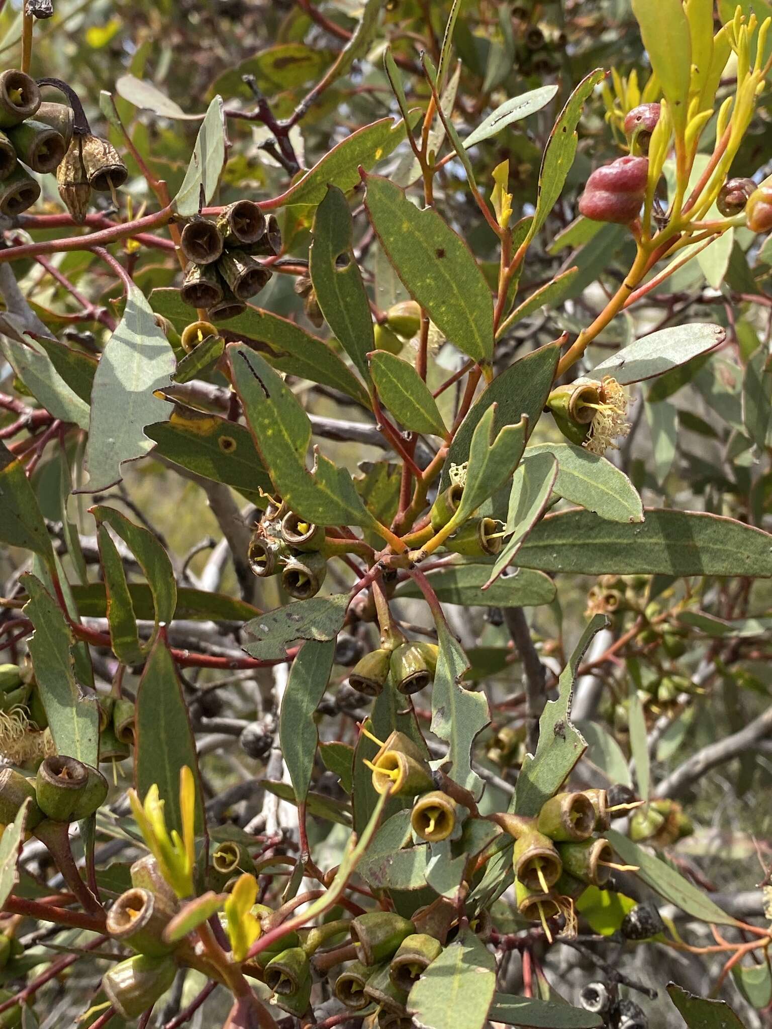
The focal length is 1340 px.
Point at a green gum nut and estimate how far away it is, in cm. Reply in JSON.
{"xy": [138, 983], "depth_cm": 23.8}
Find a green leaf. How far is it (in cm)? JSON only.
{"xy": [126, 393], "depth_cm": 29.9}
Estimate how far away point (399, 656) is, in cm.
29.8
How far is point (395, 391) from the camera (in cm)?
29.2
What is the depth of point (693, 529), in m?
0.309
